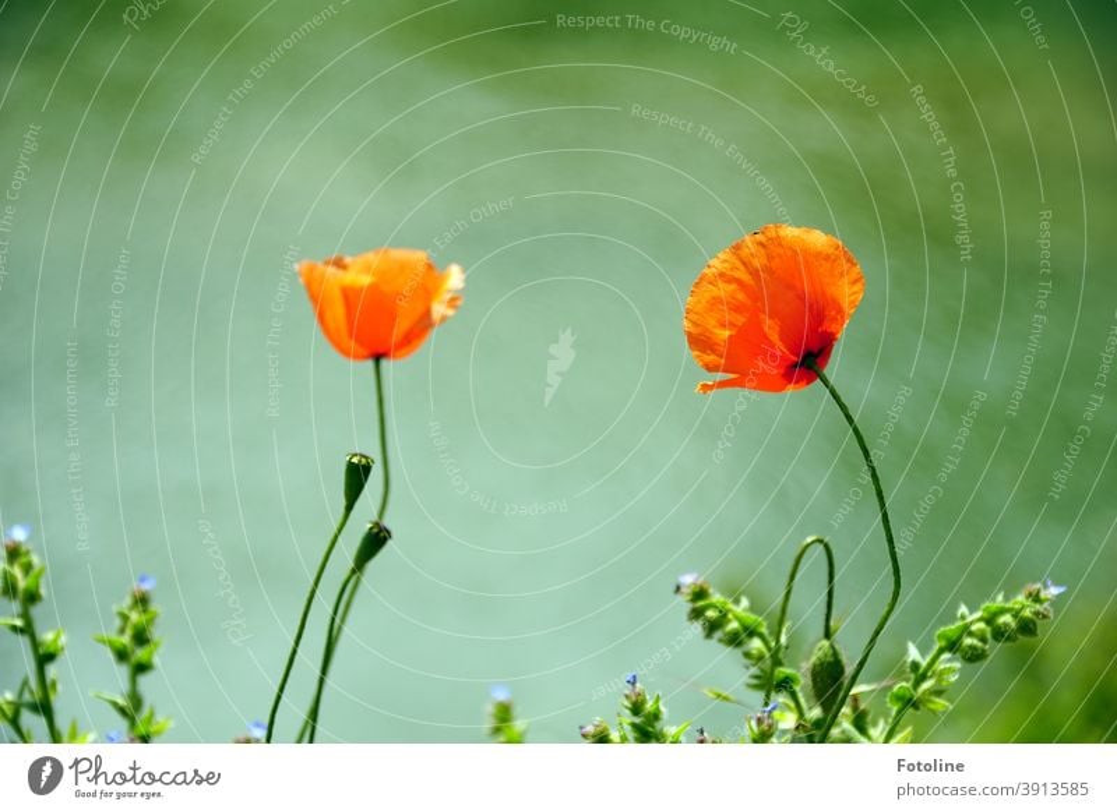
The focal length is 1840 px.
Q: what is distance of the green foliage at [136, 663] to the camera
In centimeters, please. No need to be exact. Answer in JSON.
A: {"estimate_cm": 56}
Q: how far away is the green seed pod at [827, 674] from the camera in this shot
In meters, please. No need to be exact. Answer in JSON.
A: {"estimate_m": 0.56}
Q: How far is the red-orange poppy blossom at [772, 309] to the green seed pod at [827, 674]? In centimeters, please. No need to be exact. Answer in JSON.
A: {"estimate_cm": 11}
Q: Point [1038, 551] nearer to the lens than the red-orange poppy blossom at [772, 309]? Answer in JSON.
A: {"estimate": false}
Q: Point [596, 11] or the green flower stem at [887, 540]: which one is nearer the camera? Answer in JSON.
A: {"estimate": "green flower stem at [887, 540]"}
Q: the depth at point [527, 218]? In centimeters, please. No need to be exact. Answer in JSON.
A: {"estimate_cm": 77}
